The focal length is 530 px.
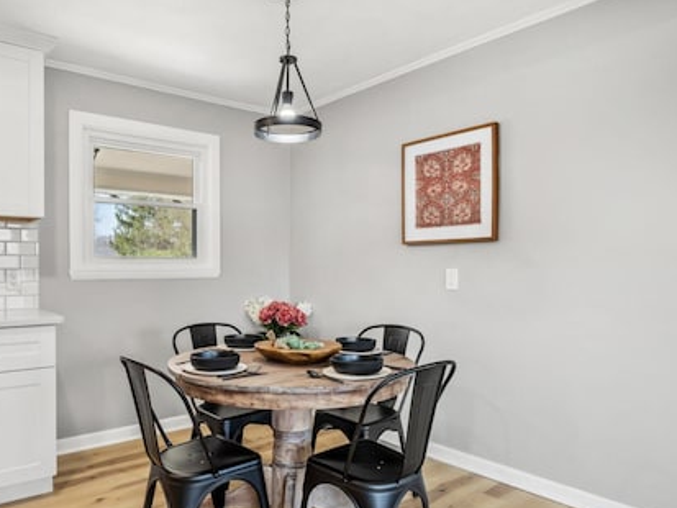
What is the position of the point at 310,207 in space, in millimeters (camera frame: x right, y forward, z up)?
(-239, 4392, 375)

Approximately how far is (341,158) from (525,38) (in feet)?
4.96

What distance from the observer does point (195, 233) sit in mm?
4099

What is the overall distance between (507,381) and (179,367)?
185 cm

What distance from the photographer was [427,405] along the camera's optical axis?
1888mm

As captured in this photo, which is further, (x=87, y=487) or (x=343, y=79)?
(x=343, y=79)

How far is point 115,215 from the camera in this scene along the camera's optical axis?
3.68 metres

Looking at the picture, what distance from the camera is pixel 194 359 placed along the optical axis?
2162 mm

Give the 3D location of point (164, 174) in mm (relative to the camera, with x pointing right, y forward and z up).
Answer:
(-1309, 3944, 593)

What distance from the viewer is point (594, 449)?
106 inches

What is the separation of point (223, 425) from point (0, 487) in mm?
1189

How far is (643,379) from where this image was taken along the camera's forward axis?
2.57 m

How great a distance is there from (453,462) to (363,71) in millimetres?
2602

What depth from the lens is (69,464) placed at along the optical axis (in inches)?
121

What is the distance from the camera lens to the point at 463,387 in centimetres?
327

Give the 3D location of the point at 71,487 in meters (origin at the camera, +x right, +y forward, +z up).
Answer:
(-1.48, 2.75, -1.29)

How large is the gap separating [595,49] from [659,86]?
1.23 ft

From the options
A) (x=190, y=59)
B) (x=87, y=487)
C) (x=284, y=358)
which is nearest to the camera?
(x=284, y=358)

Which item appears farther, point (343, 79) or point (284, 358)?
point (343, 79)

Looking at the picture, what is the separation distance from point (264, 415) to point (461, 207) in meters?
1.68

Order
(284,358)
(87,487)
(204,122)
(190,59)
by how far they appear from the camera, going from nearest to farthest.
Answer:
(284,358)
(87,487)
(190,59)
(204,122)

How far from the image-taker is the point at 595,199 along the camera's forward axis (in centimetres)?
276

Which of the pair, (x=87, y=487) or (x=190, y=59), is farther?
(x=190, y=59)
